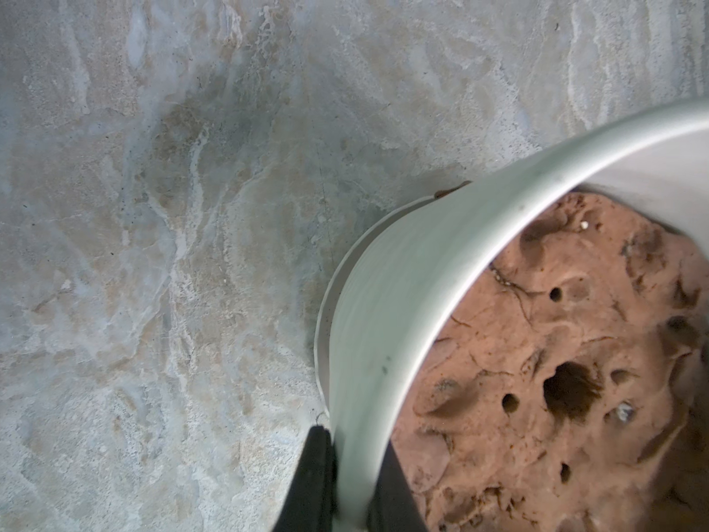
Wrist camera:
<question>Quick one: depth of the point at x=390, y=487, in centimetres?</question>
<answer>6.7 cm.</answer>
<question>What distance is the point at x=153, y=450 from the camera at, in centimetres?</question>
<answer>22.9 cm.</answer>
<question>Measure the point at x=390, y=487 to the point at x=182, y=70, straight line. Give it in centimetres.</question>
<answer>25.9 cm.</answer>
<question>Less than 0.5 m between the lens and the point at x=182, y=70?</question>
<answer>Yes.</answer>
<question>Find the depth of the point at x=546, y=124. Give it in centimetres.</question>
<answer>23.4 cm.</answer>
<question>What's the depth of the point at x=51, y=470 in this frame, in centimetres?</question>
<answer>22.3 cm.</answer>
